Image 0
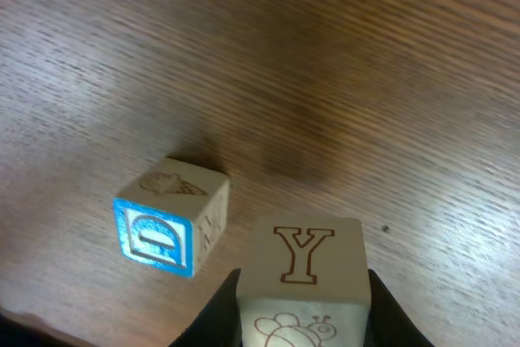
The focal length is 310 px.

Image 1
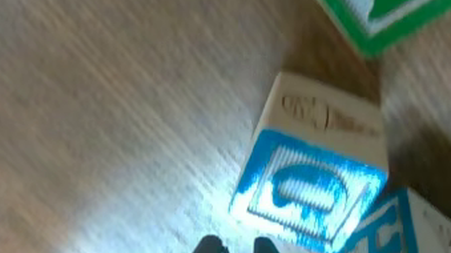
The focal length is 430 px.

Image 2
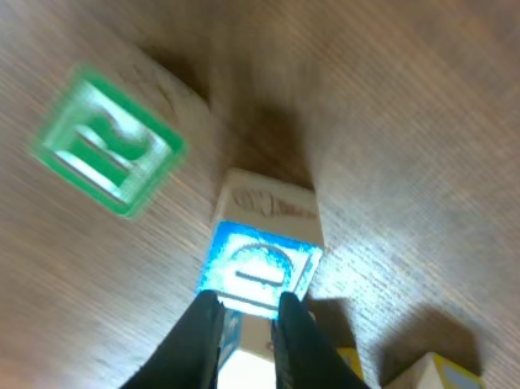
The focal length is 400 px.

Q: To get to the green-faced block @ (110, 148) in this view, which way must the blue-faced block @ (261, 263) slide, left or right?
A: left
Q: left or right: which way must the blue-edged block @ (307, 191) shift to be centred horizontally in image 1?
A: left
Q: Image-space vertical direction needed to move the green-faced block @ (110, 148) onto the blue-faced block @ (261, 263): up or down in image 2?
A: down
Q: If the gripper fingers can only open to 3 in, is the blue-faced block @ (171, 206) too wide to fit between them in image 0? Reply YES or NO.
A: NO
